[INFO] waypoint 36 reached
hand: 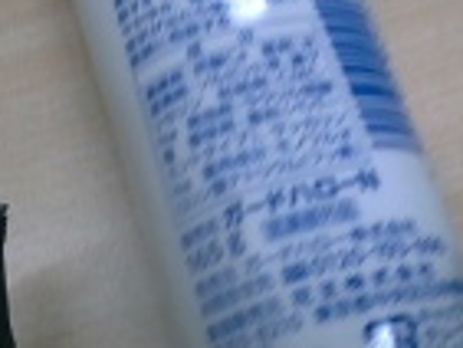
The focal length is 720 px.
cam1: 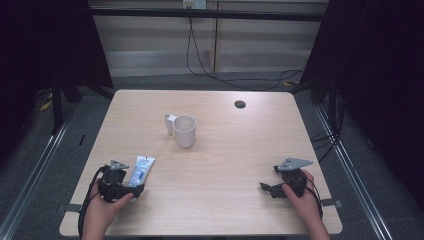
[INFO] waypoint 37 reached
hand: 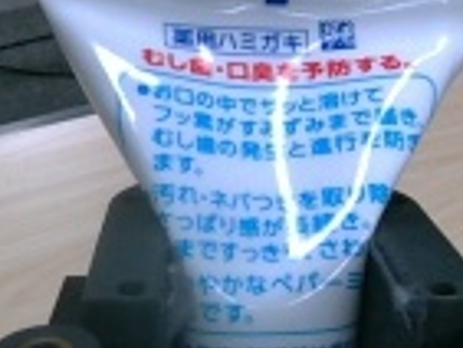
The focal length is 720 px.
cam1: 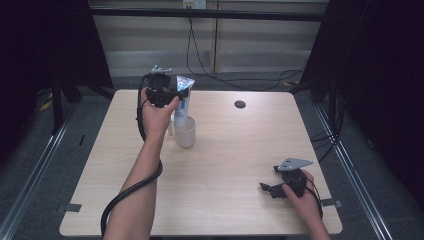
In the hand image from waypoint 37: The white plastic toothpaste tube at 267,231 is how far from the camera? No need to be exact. 89 millimetres
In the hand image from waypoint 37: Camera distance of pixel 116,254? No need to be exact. 83 millimetres
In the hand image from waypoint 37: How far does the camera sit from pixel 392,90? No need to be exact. 92 millimetres
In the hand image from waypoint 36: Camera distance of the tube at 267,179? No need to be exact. 88 millimetres
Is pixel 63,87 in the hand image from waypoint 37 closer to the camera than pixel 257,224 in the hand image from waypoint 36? No
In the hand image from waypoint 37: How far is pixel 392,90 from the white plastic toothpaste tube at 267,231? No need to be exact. 24 millimetres
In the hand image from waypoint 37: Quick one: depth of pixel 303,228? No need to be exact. 89 millimetres
